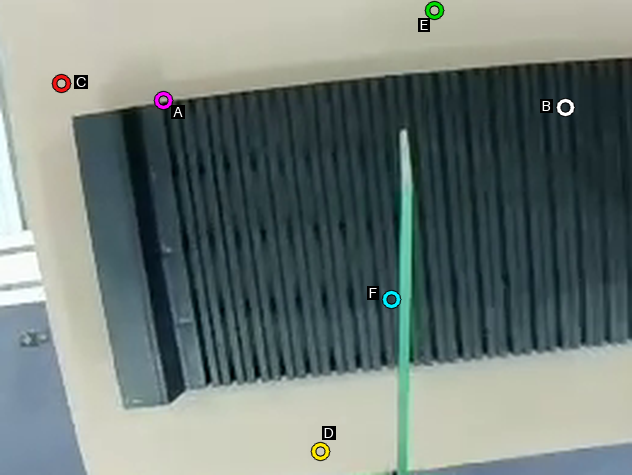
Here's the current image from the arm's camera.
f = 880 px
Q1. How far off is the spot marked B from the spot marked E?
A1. 9.8 centimeters

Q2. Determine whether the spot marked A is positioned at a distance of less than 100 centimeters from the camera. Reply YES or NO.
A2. YES

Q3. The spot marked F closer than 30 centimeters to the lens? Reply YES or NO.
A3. NO

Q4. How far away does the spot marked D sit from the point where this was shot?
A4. 56.4 centimeters

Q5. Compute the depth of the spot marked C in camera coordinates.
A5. 52.4 centimeters

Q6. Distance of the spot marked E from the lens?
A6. 51.0 centimeters

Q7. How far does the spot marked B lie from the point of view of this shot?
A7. 49.7 centimeters

